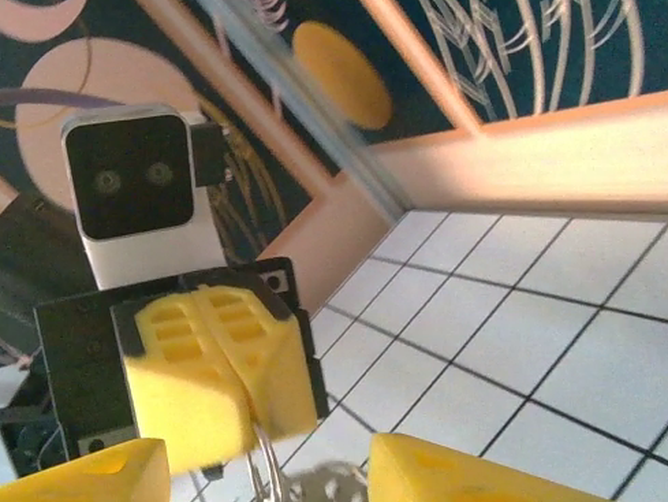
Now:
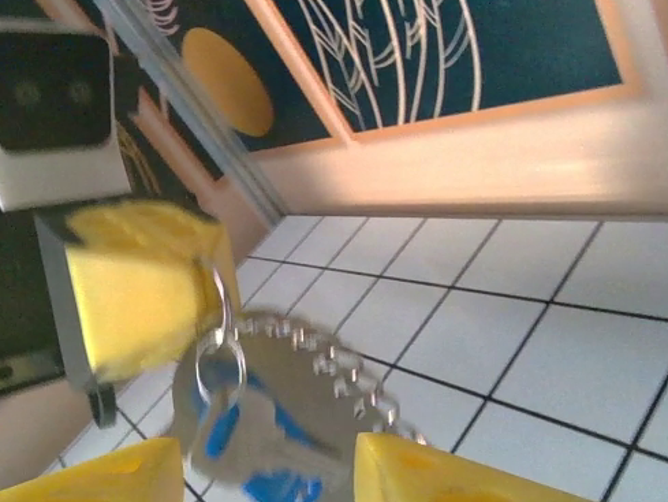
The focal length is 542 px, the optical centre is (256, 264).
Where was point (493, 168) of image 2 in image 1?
[659, 162]
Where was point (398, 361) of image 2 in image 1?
[533, 393]
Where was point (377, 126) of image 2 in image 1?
[509, 117]
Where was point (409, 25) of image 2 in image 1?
[546, 3]
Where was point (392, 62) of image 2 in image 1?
[526, 46]
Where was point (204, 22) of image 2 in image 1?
[314, 15]
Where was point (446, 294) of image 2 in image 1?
[594, 315]
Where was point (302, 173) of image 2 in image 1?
[426, 166]
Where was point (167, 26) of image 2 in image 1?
[276, 23]
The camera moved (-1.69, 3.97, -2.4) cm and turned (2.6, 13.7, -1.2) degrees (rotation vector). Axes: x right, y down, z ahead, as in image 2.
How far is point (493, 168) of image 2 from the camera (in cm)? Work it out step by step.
Match in image 1: (659, 162)
Lens distortion: small
Corrected for the turn = (659, 162) rotated by (-2.6, -13.7, 1.2) degrees = (485, 205)
Parallax in y = 205 - 168 = 37 px
Pixels from centre = 205 - 264 = -59 px
Depth = (focal length * move down - pixels from centre * move ahead) / parallax = (542 * 3.97 - (-59) * (-2.4)) / 37 = (2151.74 - 141.6) / 37 = 2010.14 / 37 = 54.3 cm
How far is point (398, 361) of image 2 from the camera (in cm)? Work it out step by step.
Match in image 1: (533, 393)
Lens distortion: small
Corrected for the turn = (533, 393) rotated by (-2.6, -13.7, 1.2) degrees = (384, 411)
Parallax in y = 411 - 361 = 50 px
Pixels from centre = 411 - 264 = 147 px
Depth = (focal length * move down - pixels from centre * move ahead) / parallax = (542 * 3.97 - 147 * (-2.4)) / 50 = (2151.74 - (-352.8)) / 50 = 2504.54 / 50 = 50.1 cm
